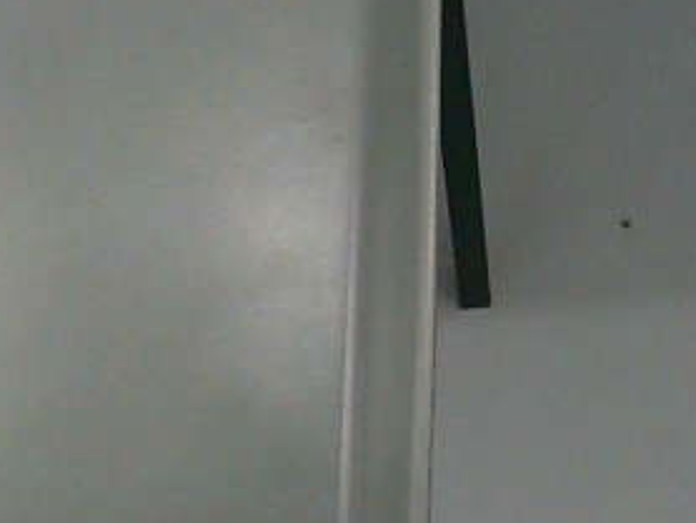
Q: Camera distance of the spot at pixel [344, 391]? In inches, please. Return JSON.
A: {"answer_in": 4.3}
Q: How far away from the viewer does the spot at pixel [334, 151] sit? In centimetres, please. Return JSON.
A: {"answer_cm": 11.8}
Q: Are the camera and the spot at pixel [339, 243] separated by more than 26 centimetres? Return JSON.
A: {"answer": false}
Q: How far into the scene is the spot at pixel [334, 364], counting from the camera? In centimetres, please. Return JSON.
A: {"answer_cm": 11.0}
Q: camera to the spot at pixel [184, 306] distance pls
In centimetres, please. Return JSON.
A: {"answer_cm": 11.4}
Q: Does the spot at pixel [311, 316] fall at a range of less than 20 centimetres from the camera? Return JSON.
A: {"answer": true}
